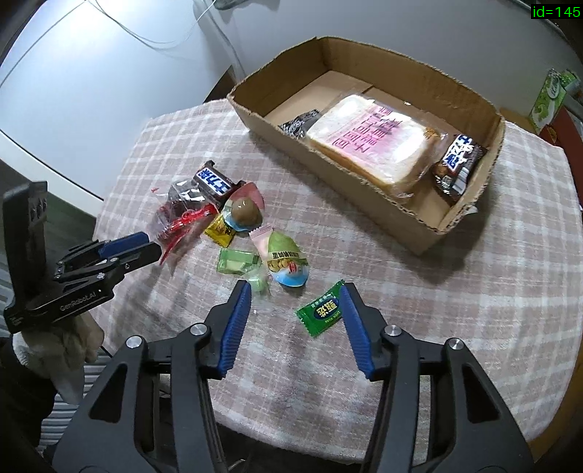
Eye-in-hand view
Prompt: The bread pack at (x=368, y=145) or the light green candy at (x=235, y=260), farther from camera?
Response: The light green candy.

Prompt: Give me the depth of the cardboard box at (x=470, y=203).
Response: About 10.8 cm.

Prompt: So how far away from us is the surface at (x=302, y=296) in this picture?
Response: About 18.1 cm.

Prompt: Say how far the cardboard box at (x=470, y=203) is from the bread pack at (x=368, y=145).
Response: About 9.1 cm.

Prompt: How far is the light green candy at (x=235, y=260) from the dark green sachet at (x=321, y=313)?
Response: About 9.3 cm.

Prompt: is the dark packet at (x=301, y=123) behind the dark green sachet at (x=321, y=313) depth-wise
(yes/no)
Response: Yes.

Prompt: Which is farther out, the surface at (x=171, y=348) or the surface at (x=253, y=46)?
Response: The surface at (x=253, y=46).

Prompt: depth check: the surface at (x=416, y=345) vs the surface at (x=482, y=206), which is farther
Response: The surface at (x=482, y=206).

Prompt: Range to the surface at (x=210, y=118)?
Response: About 30.4 cm.

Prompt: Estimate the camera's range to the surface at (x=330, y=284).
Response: About 17.9 cm.

